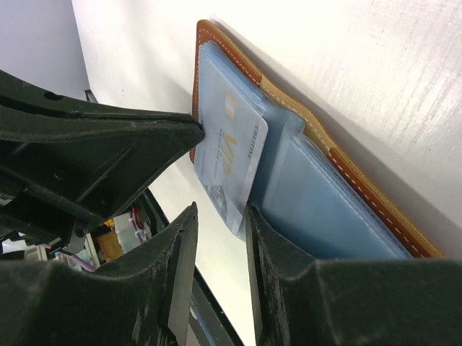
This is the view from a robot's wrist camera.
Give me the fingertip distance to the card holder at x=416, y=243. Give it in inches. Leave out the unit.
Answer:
4
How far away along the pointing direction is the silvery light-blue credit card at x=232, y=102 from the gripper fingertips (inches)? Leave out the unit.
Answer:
1
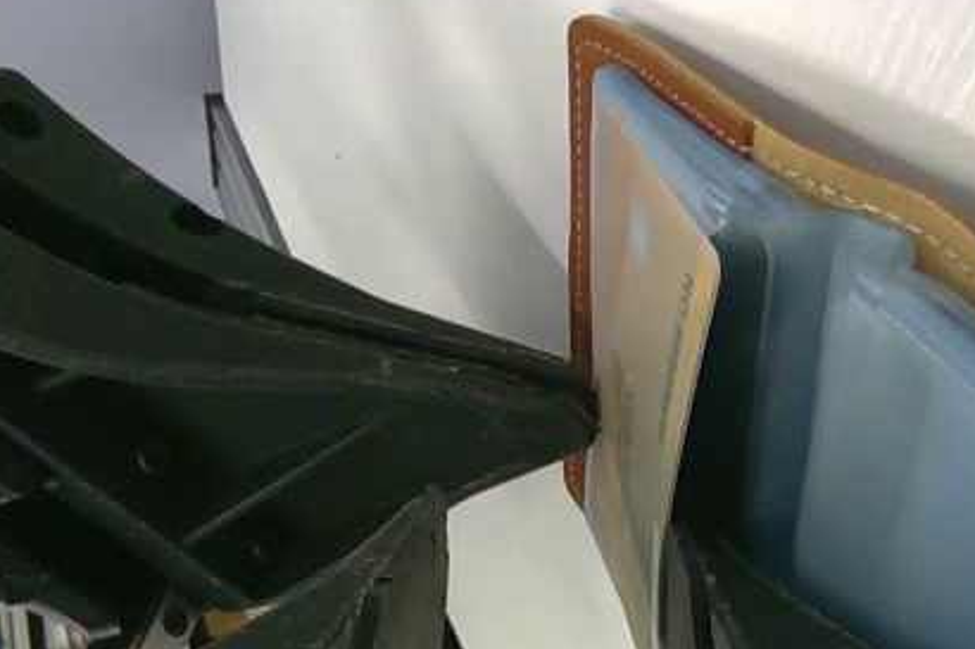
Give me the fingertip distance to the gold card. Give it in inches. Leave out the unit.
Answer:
2
